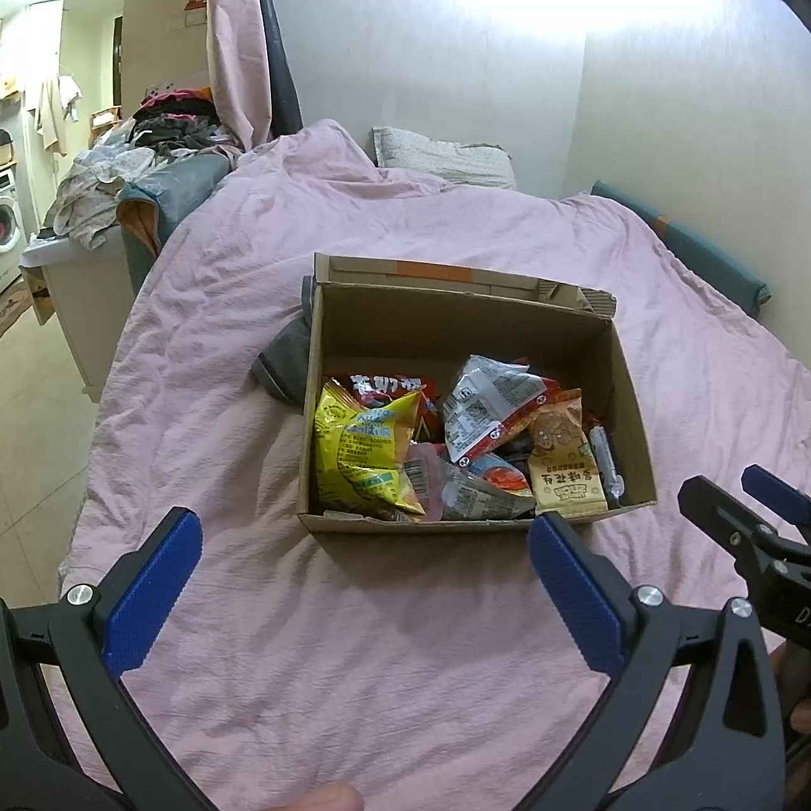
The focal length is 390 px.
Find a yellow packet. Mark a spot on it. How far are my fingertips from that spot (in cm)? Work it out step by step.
Where the fingertips would meet: pixel (362, 502), depth ≈ 13.1 cm
Yellow packet: pixel (360, 447), depth ≈ 23.1 cm
Ahead = object depth - fingertip depth = 23.1 - 13.1 = 10.0 cm
Right of the fingertips ≈ -0.2 cm
Down from the fingertips ≈ -0.7 cm
Total distance = √(ahead² + right² + down²) = √(10.0² + (-0.2)² + (-0.7)²) = 10.0 cm
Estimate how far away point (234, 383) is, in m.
0.405
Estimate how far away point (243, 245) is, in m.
0.533
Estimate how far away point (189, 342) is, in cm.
42.7
